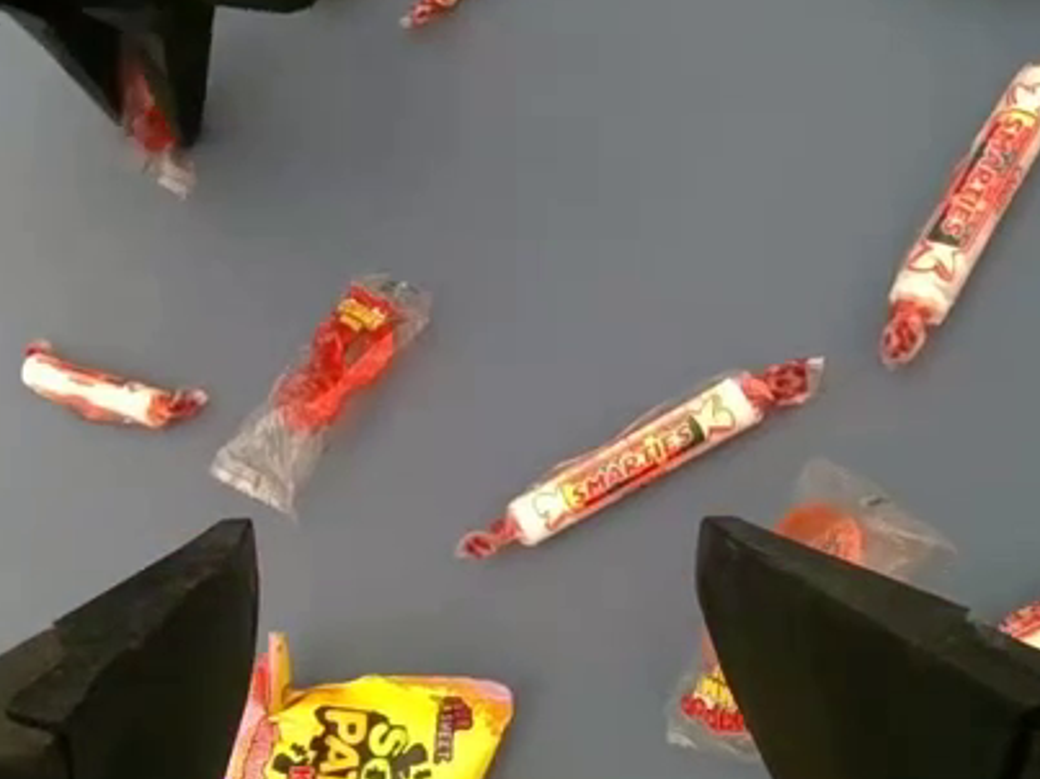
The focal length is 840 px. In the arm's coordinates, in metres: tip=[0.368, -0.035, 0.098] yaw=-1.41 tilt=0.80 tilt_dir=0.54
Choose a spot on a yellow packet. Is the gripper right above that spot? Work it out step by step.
Yellow packet: pixel (360, 764)
Spot straight below the gripper: (595, 651)
Error right in the image ≈ -0.056 m
Error up in the image ≈ -0.024 m
Image right, in the arm's axes = (cos(yaw), sin(yaw)) = (cos(-1.41), sin(-1.41)) = (0.160, -0.987)
Image up, in the arm's axes = (-sin(yaw), cos(yaw)) = (0.987, 0.160)
Move = error right × image right + error up × image up = -0.056 × (0.160, -0.987) + (-0.024) × (0.987, 0.160) = (-0.033, 0.051) m
Target = tip + move = (0.368, -0.035) + (-0.033, 0.051) = (0.335, 0.016) m
Distance to move = √((-0.033)² + 0.051²) = 0.061 m
Lined up (within 0.02 m)? 0.061 ≥ 0.02, so no
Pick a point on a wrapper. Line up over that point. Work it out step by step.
Wrapper: pixel (682, 429)
Spot straight below the gripper: (595, 651)
Error right in the image ≈ 0.026 m
Error up in the image ≈ 0.048 m
Image right, in the arm's axes = (cos(yaw), sin(yaw)) = (cos(-1.41), sin(-1.41)) = (0.160, -0.987)
Image up, in the arm's axes = (-sin(yaw), cos(yaw)) = (0.987, 0.160)
Move = error right × image right + error up × image up = 0.026 × (0.160, -0.987) + 0.048 × (0.987, 0.160) = (0.052, -0.018) m
Target = tip + move = (0.368, -0.035) + (0.052, -0.018) = (0.420, -0.053) m
Distance to move = √(0.052² + (-0.018)²) = 0.055 m
Lined up before the move (within 0.02 m)? 0.055 ≥ 0.02, so no
